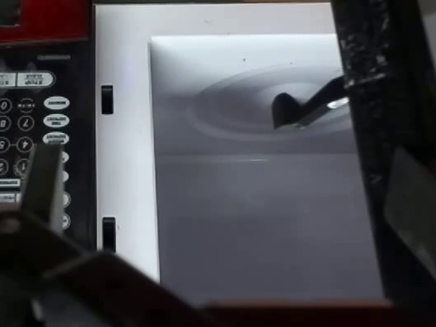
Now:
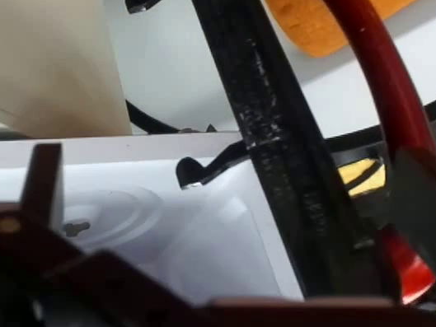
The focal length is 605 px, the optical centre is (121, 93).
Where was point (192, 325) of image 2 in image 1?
on the gripper
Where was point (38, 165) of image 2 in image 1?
on the gripper
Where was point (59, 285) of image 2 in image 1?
on the gripper
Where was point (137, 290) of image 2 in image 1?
on the gripper
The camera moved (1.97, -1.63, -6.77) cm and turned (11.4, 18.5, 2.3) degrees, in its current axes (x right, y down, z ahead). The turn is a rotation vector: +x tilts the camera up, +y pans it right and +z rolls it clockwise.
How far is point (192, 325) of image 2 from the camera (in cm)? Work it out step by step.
Same point in image 1: it moves with the camera, so can't triangulate
Depth ≈ 8.2 cm
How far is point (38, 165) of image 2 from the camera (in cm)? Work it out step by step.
Same point in image 1: it moves with the camera, so can't triangulate
Depth ≈ 14.3 cm
